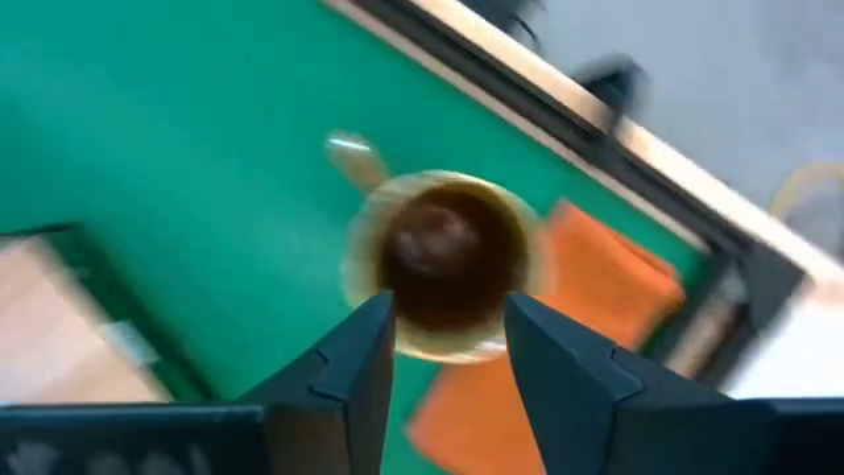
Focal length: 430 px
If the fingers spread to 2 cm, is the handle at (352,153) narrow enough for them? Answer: nope
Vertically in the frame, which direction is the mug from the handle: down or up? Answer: down
